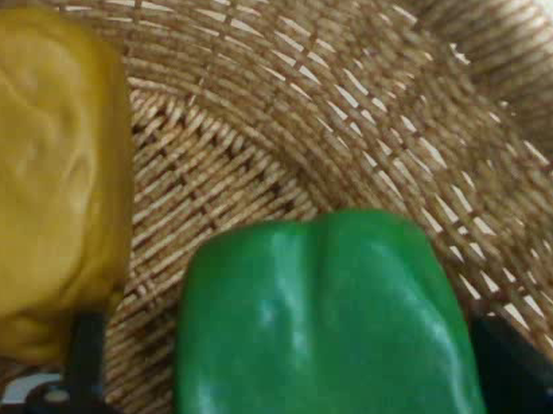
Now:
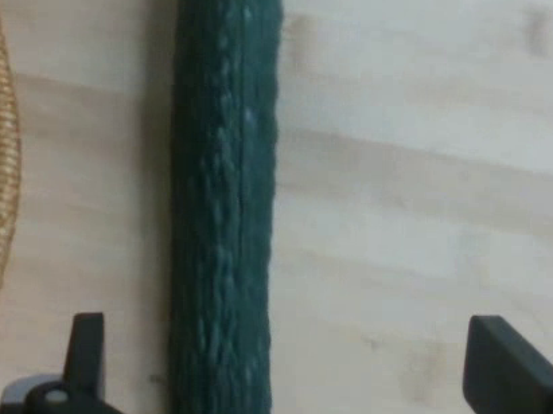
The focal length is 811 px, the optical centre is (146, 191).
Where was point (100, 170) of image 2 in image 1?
out of view
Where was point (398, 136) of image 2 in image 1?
out of view
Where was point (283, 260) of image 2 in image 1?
out of view
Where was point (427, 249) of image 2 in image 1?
out of view
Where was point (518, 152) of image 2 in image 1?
out of view
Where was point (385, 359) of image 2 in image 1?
out of view
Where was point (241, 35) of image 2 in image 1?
out of view
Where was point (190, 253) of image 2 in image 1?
out of view
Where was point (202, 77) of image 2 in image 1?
out of view
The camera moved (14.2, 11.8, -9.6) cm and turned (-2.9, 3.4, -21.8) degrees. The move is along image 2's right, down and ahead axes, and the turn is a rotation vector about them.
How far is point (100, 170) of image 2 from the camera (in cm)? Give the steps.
In image 1: out of view, so can't triangulate
Depth by eye ≈ 31.7 cm
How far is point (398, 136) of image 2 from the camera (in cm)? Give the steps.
In image 1: out of view, so can't triangulate
Depth by eye ≈ 32.4 cm
